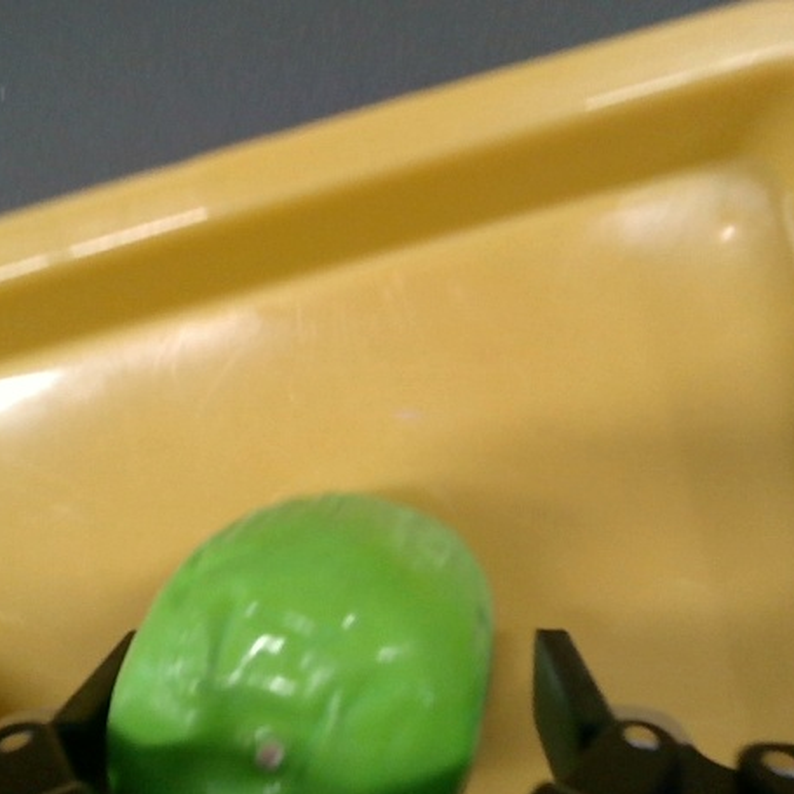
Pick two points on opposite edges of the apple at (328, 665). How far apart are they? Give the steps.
Physical size ≈ 6.5 cm
Endpoints: (124, 665), (490, 665)
Size in the image = 490 - 124 = 366 px
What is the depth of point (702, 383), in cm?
16.6
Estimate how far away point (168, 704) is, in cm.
11.1
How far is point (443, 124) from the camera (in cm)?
14.4
